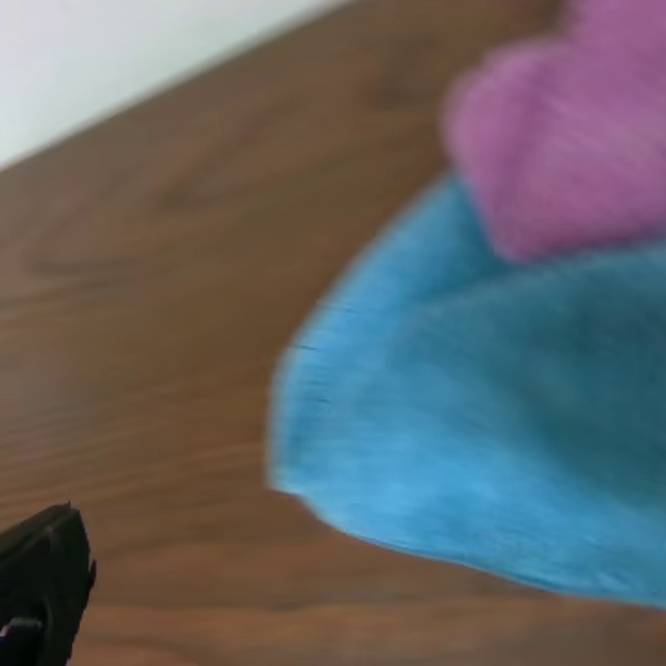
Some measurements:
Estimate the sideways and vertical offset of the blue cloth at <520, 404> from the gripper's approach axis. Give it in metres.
Move 0.047 metres to the right and 0.028 metres down.
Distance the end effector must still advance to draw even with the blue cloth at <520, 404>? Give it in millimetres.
It's 90 millimetres.
